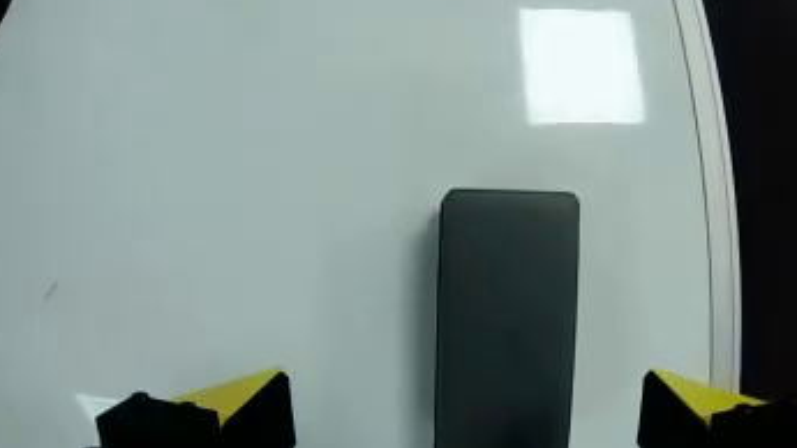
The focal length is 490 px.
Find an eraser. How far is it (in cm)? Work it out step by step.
Position in the image: (511, 338)
Endpoints: (438, 339), (574, 342)
Apparent size = √((574 - 438)² + (342 - 339)²) = 136 px
Real size ≈ 4.6 cm
Distance from the camera = focal length · real size / apparent size = 490 · 4.6 / 136 = 16.6 cm
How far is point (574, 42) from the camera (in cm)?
20.8
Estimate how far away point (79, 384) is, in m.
0.18
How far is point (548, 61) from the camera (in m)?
0.21
